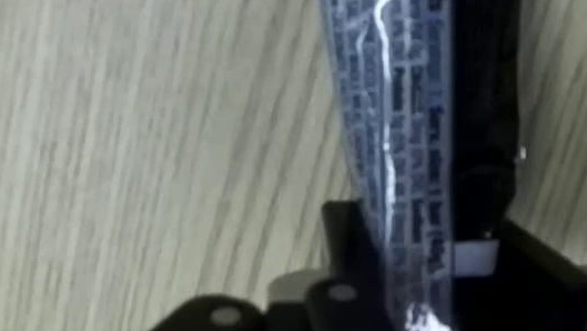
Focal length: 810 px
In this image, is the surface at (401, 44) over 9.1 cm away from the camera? yes
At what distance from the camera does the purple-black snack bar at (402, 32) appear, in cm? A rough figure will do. 14 cm
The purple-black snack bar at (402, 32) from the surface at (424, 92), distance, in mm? 11 mm
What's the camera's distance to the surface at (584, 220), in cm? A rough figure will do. 18 cm
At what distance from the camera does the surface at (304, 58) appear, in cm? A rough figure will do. 18 cm
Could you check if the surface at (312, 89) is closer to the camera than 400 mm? yes
